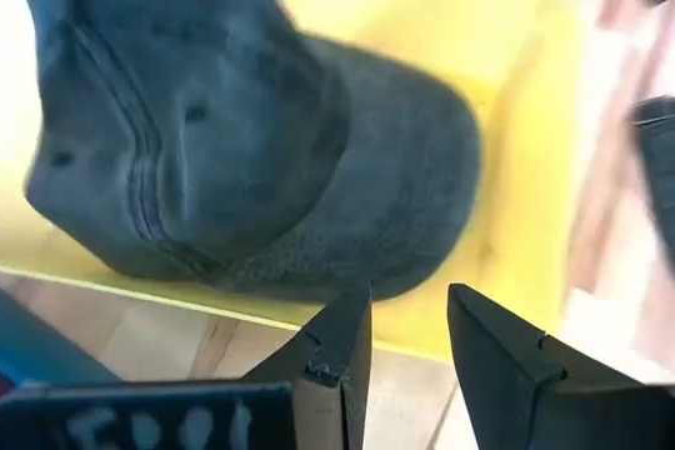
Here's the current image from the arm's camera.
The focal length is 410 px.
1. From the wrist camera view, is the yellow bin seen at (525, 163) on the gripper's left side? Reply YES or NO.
NO
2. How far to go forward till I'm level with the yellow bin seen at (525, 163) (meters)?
0.149
